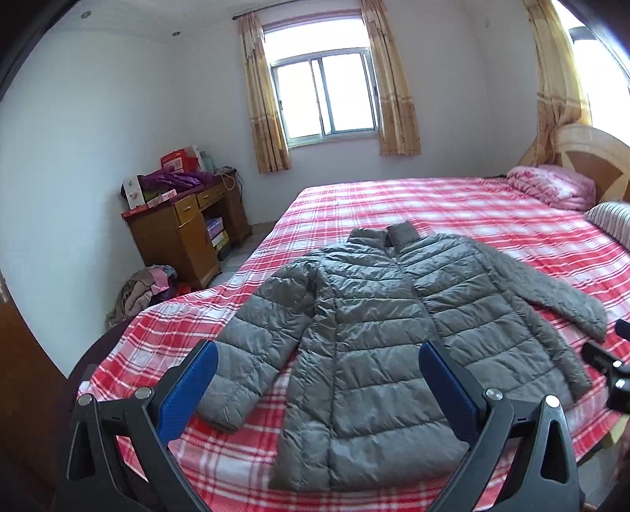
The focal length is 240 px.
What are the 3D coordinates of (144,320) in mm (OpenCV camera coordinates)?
(-464, 135, 523)

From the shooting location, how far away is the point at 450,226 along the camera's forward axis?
2.503 feet

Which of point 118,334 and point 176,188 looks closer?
point 118,334

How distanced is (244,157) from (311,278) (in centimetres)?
222.5

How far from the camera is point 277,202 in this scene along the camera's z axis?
98.34 inches

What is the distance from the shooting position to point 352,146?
2142 mm

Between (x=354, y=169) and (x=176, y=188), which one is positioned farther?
(x=354, y=169)

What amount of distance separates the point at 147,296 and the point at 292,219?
118.5 cm

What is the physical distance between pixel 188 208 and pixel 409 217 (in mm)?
1502

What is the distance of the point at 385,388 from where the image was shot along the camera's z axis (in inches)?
11.57

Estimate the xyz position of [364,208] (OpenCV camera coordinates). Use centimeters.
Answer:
(21.0, -27.7, 105.4)

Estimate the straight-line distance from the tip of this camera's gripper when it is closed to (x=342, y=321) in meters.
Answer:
0.29

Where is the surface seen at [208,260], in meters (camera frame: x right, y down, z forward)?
(-0.886, -0.084, 1.854)

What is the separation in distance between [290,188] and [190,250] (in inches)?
48.87

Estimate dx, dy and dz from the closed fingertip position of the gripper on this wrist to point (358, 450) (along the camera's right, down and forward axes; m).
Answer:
(0.049, 0.178, 0.096)

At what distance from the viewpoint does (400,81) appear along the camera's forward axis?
1.68m

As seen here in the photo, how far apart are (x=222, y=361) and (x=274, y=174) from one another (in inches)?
90.59

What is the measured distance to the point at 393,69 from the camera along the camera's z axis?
1.62 m

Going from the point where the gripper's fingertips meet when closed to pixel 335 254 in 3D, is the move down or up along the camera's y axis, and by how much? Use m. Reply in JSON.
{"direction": "up", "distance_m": 0.074}

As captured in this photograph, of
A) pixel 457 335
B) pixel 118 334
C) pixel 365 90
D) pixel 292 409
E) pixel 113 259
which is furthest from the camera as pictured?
pixel 365 90

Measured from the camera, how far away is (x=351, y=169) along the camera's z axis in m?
2.27

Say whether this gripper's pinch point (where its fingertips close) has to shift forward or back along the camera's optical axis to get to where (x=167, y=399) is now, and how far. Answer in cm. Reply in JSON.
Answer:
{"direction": "back", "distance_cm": 6.3}

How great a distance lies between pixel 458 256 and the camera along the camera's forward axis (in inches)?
19.99

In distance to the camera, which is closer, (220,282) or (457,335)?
(457,335)

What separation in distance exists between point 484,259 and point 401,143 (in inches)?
78.38

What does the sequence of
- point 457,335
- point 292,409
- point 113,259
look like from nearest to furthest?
point 292,409, point 457,335, point 113,259

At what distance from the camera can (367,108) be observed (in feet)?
6.50
